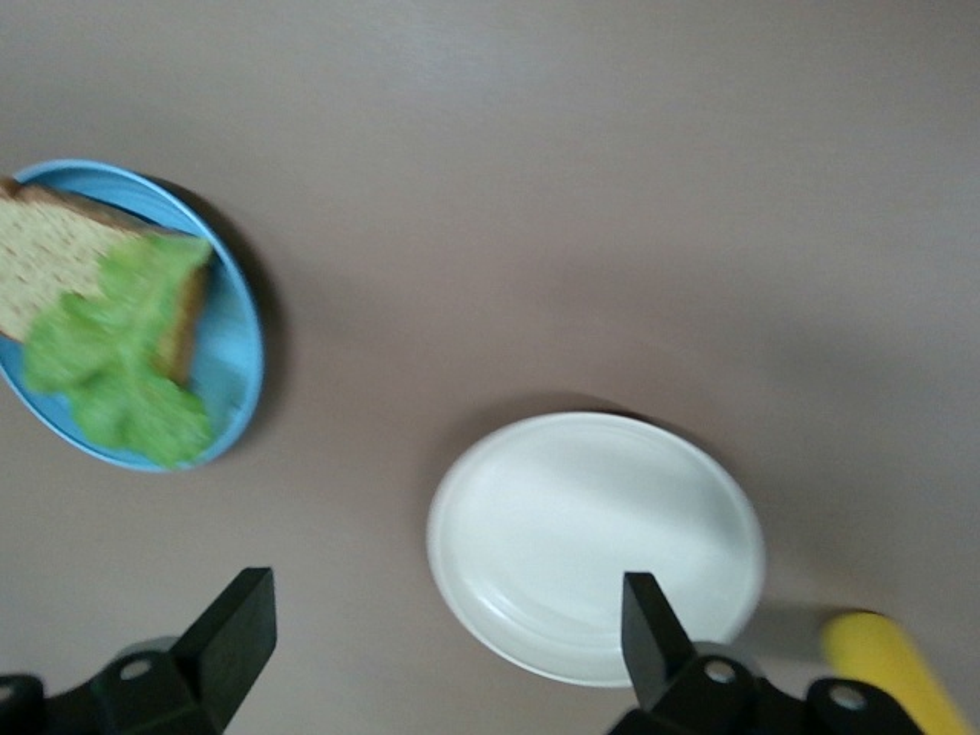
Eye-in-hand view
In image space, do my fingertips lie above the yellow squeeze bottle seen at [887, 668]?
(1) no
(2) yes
2
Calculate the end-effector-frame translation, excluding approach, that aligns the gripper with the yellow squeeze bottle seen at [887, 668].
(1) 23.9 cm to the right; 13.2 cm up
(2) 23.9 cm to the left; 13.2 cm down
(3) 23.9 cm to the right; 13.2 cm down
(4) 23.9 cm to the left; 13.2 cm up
3
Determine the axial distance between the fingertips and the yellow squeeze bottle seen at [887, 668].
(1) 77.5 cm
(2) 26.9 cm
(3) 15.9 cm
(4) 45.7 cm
3
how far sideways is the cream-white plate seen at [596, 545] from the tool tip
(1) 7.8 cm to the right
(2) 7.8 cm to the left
1
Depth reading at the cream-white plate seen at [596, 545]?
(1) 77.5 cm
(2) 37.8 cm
2
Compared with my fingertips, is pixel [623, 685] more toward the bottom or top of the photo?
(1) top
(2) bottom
2
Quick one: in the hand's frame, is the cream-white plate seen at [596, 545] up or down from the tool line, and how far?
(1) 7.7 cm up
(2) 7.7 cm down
2
